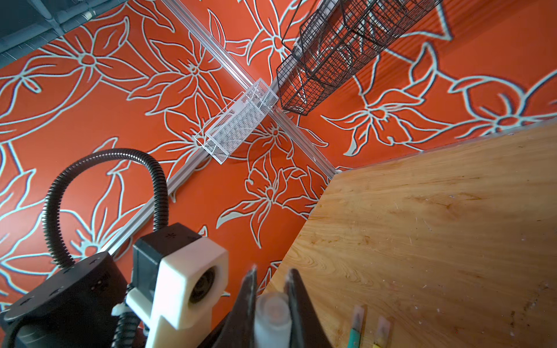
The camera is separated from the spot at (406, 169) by 0.486 m.
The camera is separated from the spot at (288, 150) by 0.788 m.
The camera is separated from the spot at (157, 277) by 0.097 m.
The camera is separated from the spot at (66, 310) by 0.126 m.
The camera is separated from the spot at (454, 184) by 0.359 m.
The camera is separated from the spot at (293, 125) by 0.779 m.
